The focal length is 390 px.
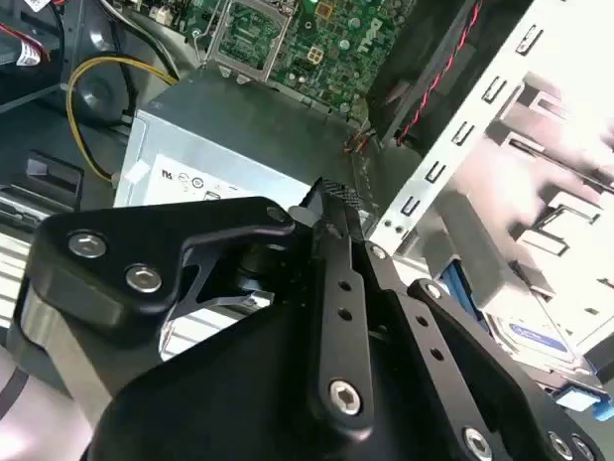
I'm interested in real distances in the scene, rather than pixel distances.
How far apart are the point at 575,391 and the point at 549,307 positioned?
7.52 inches

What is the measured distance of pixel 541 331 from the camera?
1.110 ft

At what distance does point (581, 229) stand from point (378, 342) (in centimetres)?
39.7

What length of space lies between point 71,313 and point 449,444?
0.231 feet

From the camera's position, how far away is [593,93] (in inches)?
13.11

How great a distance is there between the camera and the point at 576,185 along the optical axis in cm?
37.1

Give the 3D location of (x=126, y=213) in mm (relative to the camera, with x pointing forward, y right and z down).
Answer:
(88, -41, -4)

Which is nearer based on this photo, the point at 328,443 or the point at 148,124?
the point at 328,443

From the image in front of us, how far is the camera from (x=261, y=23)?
297 millimetres

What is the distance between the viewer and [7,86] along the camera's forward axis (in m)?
0.266

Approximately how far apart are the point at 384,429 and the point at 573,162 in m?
0.382

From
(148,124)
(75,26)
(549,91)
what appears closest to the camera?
(148,124)

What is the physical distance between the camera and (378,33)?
0.979 feet

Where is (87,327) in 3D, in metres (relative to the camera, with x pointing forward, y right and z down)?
(0.071, -0.040, 0.018)

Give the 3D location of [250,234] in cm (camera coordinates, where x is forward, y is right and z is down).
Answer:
(10.5, -1.5, 0.1)

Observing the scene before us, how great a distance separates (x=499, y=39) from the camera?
162mm

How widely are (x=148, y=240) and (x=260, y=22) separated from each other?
0.876ft

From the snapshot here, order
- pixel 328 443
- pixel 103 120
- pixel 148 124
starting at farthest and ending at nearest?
pixel 103 120 → pixel 148 124 → pixel 328 443

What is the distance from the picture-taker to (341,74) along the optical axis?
1.036 feet

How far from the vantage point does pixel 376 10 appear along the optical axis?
0.951 feet

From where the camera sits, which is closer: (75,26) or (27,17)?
(27,17)

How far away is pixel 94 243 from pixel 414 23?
0.283 m

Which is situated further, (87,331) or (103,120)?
(103,120)
